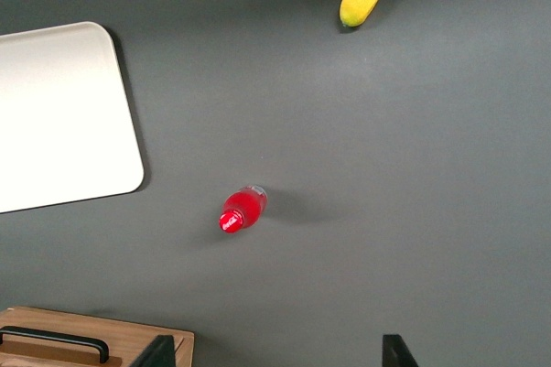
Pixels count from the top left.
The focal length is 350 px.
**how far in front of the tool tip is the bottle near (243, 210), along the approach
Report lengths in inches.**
12.2 in

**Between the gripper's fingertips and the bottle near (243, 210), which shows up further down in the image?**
the gripper's fingertips

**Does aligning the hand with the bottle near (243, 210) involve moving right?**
no

